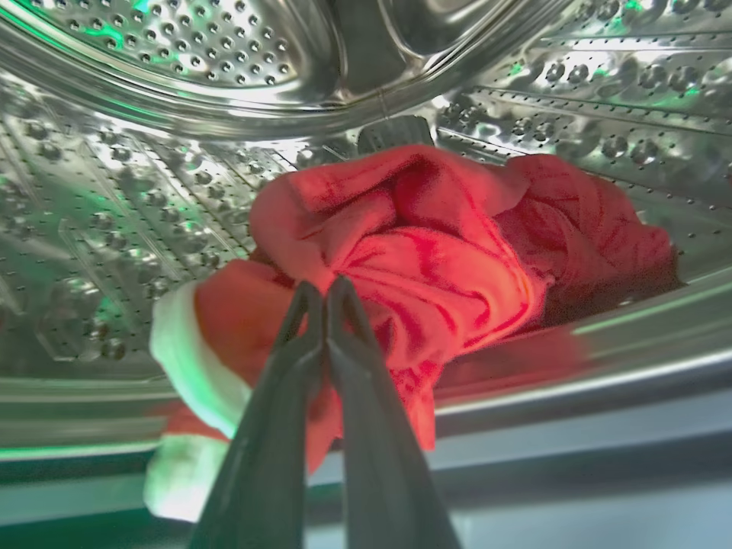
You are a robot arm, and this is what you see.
Measured from the camera, the surface at (522, 78) is 32.2cm away.
In this image, the depth of the surface at (348, 86) is roughly 36.2cm.
The range offset of the surface at (413, 29) beyond the surface at (593, 318) is 16.3cm.
The surface at (470, 433) sits 14.8cm from the camera.
Between the surface at (348, 86) and the surface at (522, 78), the distance is 15.6cm.
The distance from the camera to the surface at (686, 361) is 12.9cm.
The actual distance between the surface at (470, 433) and the surface at (102, 406) is close to 13.9cm.
